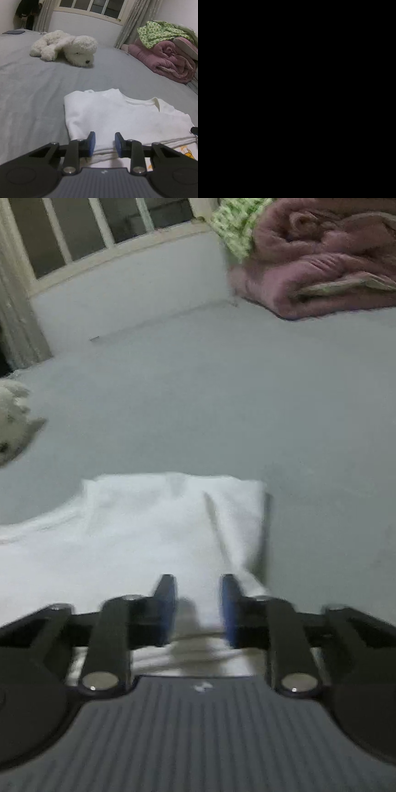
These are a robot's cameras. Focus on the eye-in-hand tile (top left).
spatial distance the white t-shirt at (x=121, y=117) to the green patterned cloth at (x=161, y=31) = 106 cm.
the white t-shirt at (x=121, y=117) z distance from camera = 21 cm.
camera-to-green patterned cloth at (x=161, y=31) distance = 86 cm.
the white plush dog at (x=67, y=46) distance from lens = 38 cm.
